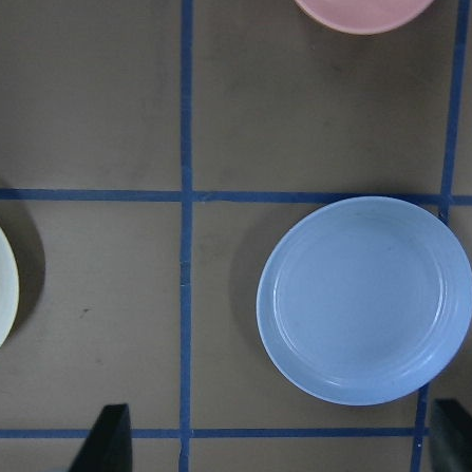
Query: The pale pink plate at <350, 7> — how much sideways and how much up or down to line up? Round it.
Result: right: 8 cm; up: 22 cm
Query: Is the light blue plate at <366, 288> located at the right of the gripper, in this picture? Write 1 for yes and 0 for no.
Result: 1
Query: How far must the end effector move forward until its tips are level with the light blue plate at <366, 288>? Round it.
Result: 31 cm
